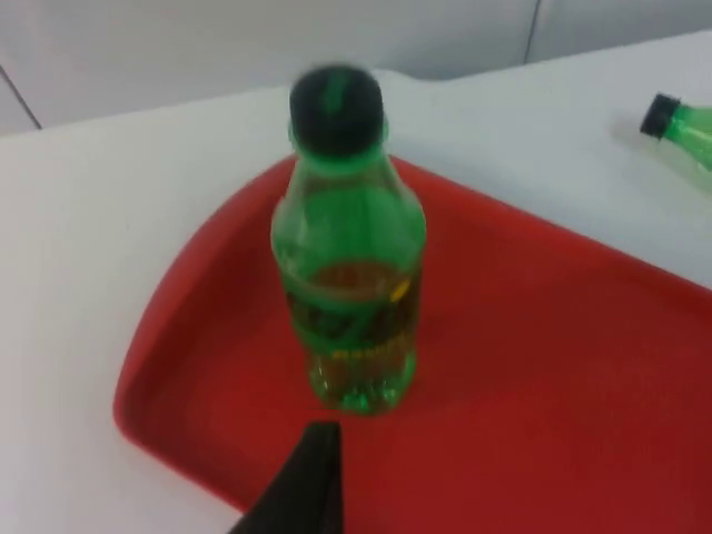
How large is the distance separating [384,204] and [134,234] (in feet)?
0.919

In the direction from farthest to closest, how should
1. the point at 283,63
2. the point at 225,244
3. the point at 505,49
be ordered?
1. the point at 505,49
2. the point at 283,63
3. the point at 225,244

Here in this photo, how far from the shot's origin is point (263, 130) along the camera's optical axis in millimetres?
517

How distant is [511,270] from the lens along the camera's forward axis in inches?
17.59

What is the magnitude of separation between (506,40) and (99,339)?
388 mm

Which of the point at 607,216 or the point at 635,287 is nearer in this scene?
the point at 635,287

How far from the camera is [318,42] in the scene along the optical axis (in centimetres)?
51.4

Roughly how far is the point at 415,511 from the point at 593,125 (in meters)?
0.311

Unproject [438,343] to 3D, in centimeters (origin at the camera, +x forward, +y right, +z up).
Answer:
(42.4, 4.9, -4.0)

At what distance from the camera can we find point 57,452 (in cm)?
40.0

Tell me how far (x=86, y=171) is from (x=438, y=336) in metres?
0.285

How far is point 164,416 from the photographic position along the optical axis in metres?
0.403

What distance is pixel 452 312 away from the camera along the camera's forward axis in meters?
0.435

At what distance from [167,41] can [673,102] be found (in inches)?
13.71

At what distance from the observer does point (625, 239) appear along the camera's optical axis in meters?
0.459

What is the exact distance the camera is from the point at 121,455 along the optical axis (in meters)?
0.398

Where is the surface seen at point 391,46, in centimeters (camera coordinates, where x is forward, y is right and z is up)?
(53.4, 2.4, 18.2)

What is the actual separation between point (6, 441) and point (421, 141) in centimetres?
33.7

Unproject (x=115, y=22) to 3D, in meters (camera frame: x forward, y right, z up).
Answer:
(0.457, -0.163, 0.170)

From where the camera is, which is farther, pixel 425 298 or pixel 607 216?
pixel 607 216

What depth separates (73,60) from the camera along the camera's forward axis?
0.475 m

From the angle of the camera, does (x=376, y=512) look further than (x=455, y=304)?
No

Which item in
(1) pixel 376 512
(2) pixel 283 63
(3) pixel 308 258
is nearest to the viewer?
(3) pixel 308 258
